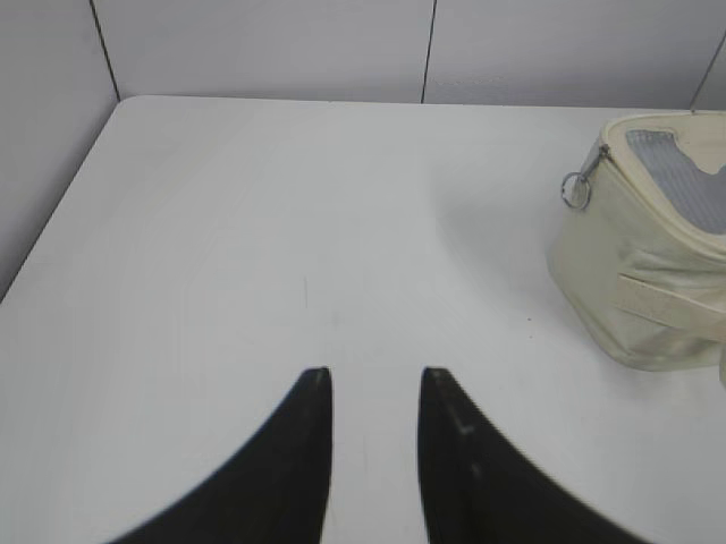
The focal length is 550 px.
Operator: Is the bag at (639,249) less than 30 inches from where the fingers end? Write 1 for yes and 0 for no.
Robot: 1
Operator: if the hand moves 8 inches straight ahead, does it still fall short of the cream strap
Write 1 for yes and 0 for no.
Robot: 1
Operator: What lateral offset separates the cream strap from the gripper's fingertips (inches)? Tell me briefly.
Robot: Probably 7.9 inches to the right.
